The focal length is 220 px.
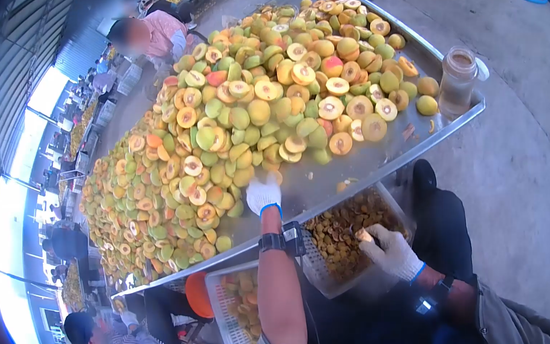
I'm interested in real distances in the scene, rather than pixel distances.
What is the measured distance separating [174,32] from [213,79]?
3.326 feet

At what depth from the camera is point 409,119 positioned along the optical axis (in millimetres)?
509

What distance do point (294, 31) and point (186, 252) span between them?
2.849 ft

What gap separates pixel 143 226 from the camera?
823mm

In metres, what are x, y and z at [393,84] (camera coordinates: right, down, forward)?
(0.311, -0.234, 0.502)

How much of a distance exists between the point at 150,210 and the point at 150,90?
3.728 feet

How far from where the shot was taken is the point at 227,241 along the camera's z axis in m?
0.695

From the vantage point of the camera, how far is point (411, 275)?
0.335 m

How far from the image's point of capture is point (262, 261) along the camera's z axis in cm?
41.7

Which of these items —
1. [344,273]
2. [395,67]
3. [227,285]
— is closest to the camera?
[395,67]

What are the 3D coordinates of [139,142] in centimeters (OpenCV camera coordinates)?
(-51.3, -10.2, 72.1)

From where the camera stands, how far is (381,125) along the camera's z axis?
19.85 inches

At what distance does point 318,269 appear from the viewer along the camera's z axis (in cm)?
72.2

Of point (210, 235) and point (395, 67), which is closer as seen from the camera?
point (395, 67)

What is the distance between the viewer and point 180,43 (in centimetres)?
120.2

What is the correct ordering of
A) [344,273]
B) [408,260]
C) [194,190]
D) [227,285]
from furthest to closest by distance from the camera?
[227,285]
[344,273]
[194,190]
[408,260]

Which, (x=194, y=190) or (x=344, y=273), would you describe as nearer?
(x=194, y=190)

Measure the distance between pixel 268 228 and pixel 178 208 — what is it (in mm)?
377

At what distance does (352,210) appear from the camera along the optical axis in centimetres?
85.5

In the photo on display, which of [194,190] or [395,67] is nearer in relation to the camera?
[395,67]

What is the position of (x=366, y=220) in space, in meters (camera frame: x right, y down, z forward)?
(0.349, 0.190, 0.799)

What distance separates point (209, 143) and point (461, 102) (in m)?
0.676

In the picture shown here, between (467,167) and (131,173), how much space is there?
1.405 m
